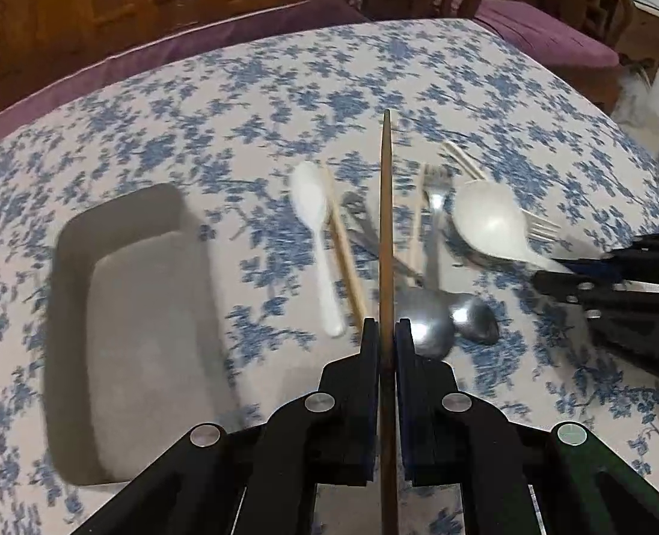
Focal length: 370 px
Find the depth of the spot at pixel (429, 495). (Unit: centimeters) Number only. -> 18.2
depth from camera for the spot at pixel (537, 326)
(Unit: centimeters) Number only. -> 23.5
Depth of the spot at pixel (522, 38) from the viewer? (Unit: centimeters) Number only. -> 74.1
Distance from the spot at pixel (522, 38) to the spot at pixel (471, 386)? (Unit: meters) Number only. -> 0.951
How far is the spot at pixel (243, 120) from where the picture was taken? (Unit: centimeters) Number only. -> 39.8
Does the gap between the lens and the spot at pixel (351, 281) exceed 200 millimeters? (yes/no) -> Yes.
